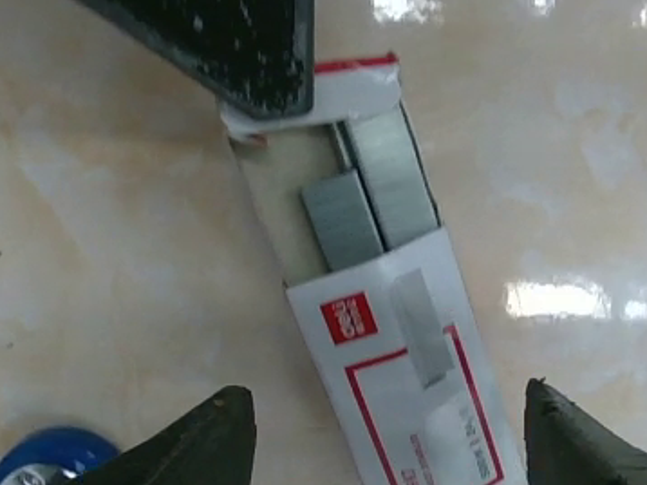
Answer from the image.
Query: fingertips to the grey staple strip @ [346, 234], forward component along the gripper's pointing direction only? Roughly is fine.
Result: Roughly 3 cm.
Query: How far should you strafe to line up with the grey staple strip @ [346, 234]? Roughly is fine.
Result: 1 cm to the left.
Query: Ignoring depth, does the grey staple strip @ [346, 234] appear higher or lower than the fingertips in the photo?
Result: Higher.
